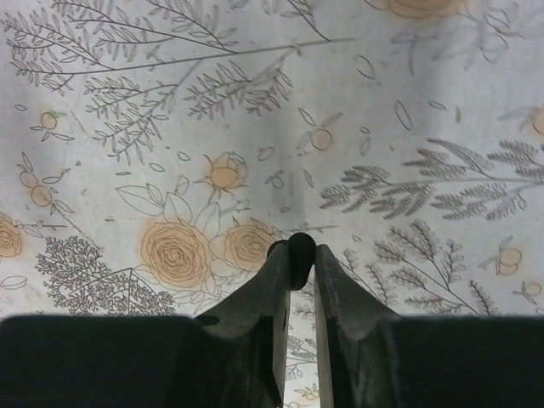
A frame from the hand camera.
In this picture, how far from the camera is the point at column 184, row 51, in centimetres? 16
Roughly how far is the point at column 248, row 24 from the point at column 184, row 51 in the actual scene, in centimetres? 3
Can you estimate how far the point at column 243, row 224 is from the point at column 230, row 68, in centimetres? 7
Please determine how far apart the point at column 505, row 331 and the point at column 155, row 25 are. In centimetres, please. 17
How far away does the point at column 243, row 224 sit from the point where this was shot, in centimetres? 18
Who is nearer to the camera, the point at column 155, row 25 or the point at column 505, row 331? point at column 505, row 331
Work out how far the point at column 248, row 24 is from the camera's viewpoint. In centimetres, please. 15
